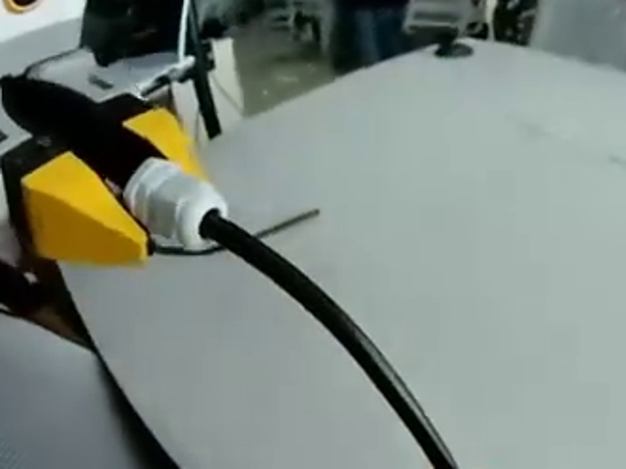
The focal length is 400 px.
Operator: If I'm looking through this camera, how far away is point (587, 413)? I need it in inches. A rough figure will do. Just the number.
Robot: 7
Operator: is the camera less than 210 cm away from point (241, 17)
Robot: No
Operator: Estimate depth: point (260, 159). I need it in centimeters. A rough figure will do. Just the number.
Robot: 57
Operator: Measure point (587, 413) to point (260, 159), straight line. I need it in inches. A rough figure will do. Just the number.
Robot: 20
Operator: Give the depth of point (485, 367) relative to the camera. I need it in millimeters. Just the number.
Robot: 239
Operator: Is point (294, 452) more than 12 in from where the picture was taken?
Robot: No
